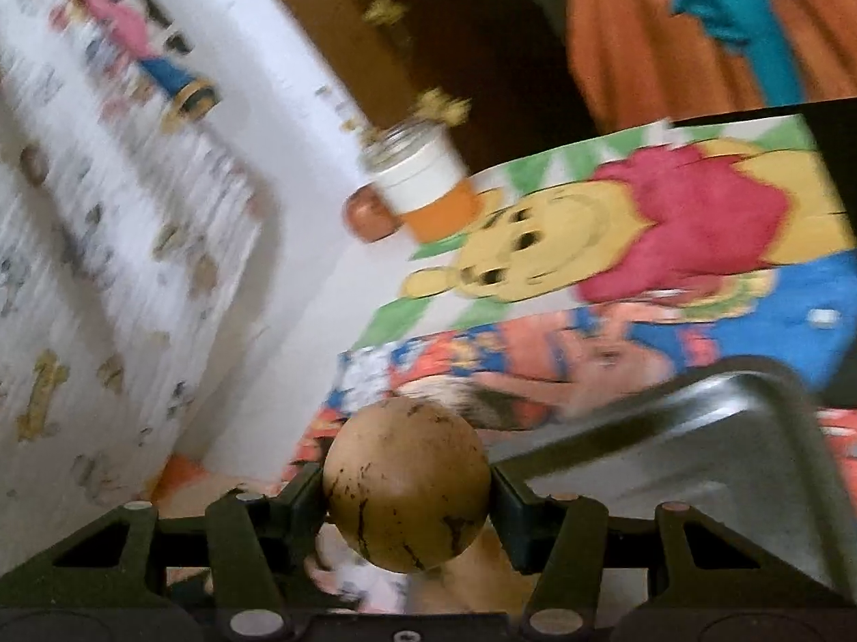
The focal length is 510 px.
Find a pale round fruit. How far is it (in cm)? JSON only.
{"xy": [407, 478], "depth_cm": 11.6}
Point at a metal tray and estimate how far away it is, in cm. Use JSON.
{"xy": [729, 438], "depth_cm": 19.1}
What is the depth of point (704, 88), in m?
0.514
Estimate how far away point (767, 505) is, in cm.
16.1
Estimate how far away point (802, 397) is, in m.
0.165
